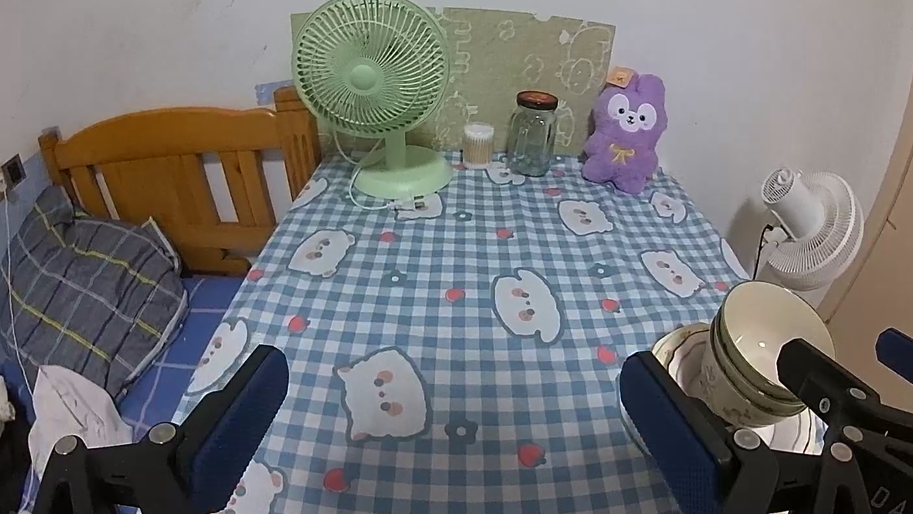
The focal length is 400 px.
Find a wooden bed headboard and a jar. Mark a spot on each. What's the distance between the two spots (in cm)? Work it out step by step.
Wooden bed headboard: pixel (145, 157), depth ≈ 74.2 cm
Jar: pixel (532, 127), depth ≈ 64.5 cm
Offset across the image ≈ 87.2 cm
Depth offset = 74.2 − 64.5 = 9.7 cm
Distance = √(offset across the image² + depth offset²) = √(87.2² + 9.7²) = 87.7 cm
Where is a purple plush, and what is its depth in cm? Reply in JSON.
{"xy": [629, 115], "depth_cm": 62.9}
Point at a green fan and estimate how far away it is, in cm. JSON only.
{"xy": [369, 56], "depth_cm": 45.4}
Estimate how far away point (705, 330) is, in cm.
34.6
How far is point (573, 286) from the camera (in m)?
0.473
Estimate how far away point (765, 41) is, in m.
0.584
